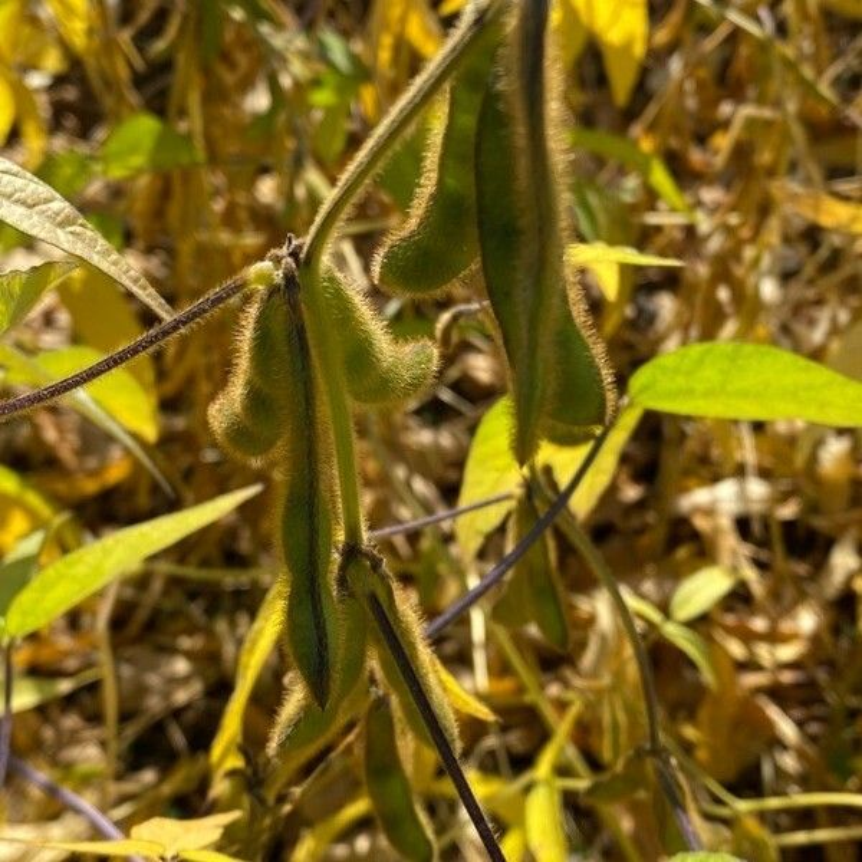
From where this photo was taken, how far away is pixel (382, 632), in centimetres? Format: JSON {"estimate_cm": 28}
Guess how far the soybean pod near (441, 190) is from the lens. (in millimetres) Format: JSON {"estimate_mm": 258}
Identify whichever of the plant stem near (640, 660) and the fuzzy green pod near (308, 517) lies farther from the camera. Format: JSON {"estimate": "plant stem"}
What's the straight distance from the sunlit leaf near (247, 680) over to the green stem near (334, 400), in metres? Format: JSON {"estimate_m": 0.11}
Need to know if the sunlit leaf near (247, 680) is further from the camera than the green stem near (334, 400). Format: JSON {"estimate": true}
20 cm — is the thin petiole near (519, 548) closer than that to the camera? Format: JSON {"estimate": false}
